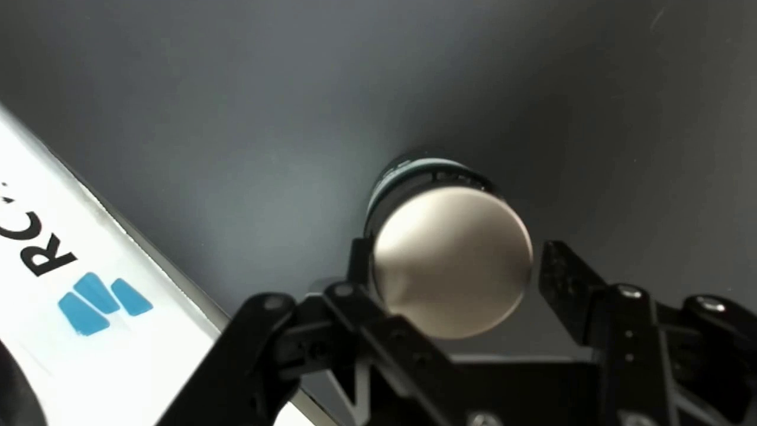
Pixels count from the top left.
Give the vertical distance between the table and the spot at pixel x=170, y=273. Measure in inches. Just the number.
0.0
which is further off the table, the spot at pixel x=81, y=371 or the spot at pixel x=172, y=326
spot at pixel x=81, y=371
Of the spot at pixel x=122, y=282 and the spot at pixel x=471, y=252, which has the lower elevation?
spot at pixel x=122, y=282
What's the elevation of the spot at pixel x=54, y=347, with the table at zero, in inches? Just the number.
3.1
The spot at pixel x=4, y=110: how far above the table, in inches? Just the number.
0.0
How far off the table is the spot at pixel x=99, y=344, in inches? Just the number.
2.4
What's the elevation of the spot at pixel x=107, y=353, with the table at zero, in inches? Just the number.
2.4
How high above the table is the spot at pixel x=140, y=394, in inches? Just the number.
2.6
